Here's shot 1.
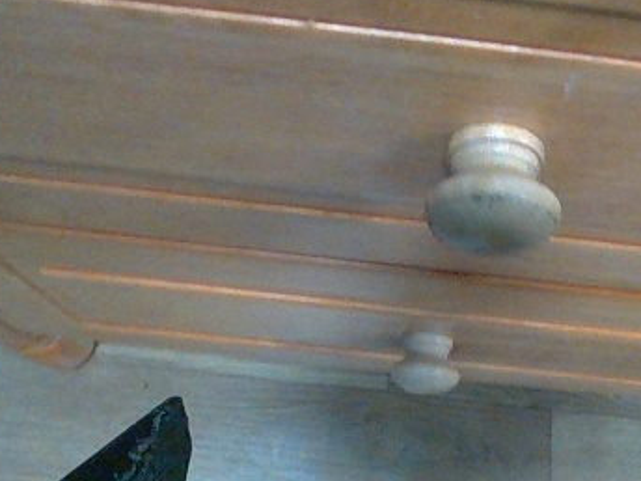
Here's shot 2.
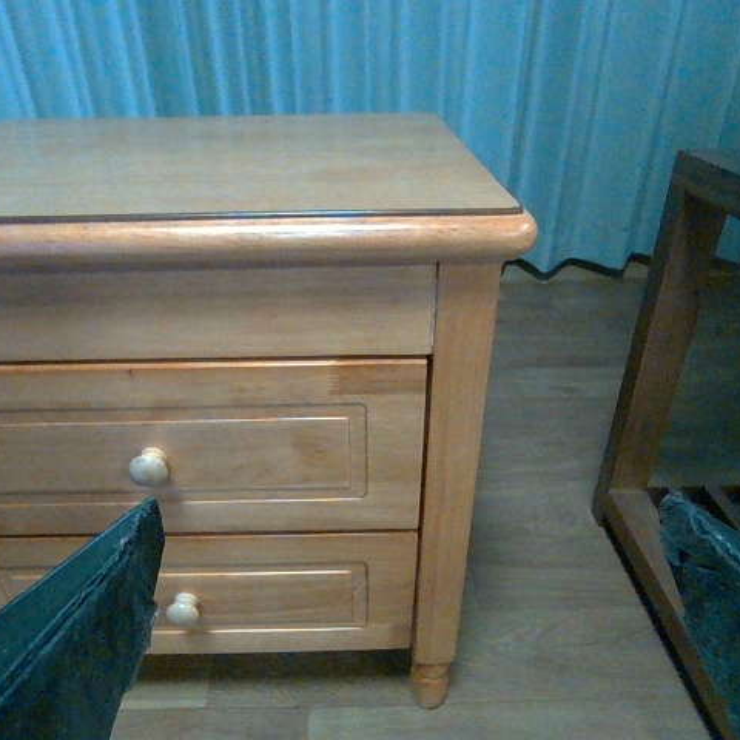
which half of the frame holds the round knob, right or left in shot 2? left
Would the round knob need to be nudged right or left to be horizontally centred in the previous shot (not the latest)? left
